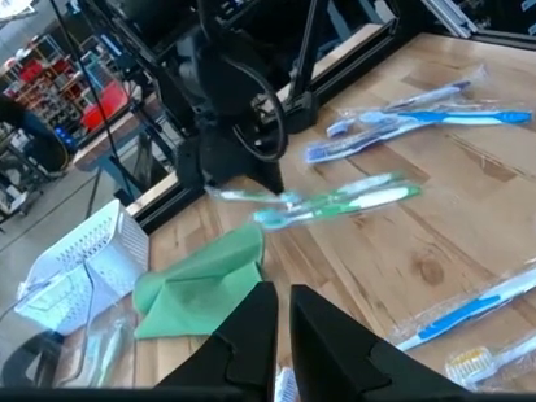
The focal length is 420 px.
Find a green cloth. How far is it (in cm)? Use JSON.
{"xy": [187, 297], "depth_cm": 47.6}
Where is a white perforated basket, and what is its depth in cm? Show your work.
Pixel: (64, 297)
Edge pixels: (26, 317), (142, 230)
Span in pixels = √((142 - 26)² + (317 - 230)²) = 145 px
True span ≈ 21.1 cm
Depth = focal length · true span / span in pixels = 420 · 21.1 / 145 = 61.1 cm
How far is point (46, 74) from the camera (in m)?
5.13
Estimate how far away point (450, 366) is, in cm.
27.8
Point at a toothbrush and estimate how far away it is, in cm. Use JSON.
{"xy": [517, 285], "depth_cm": 28.5}
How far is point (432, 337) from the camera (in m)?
0.30
